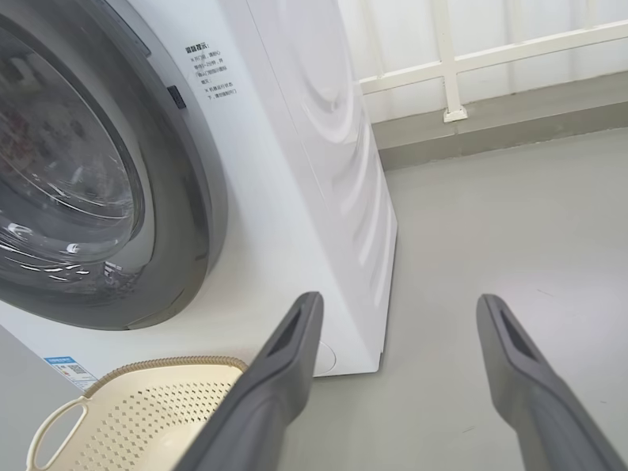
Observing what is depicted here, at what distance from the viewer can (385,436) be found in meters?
0.494

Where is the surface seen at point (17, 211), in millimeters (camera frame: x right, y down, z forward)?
(-368, -30, 544)

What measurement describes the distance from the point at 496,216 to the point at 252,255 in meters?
0.559

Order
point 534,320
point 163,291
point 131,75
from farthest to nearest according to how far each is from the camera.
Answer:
point 534,320 > point 163,291 > point 131,75

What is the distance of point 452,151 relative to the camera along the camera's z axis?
103.2 centimetres

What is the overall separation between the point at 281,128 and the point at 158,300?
24.6 centimetres

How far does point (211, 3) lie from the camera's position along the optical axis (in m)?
0.316

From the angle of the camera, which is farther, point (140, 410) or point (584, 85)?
point (584, 85)

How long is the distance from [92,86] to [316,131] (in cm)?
21.6

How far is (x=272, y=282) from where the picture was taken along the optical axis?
1.581 feet

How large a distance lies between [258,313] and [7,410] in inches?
27.22

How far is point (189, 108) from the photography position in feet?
1.193

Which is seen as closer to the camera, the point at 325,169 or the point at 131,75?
the point at 131,75

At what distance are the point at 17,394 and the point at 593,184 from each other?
1303mm

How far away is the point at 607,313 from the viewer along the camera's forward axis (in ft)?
1.624

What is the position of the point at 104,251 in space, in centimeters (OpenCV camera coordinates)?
(-24.1, 1.8, 49.9)

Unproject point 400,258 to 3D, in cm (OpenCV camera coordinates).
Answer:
(17.8, 4.7, 78.3)

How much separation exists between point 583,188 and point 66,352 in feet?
3.319

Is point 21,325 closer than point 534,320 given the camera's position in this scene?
No

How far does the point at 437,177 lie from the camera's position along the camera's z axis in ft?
3.288

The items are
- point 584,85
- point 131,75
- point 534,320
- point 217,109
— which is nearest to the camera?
point 131,75

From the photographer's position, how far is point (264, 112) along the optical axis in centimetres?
36.0

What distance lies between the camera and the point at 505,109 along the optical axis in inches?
40.70
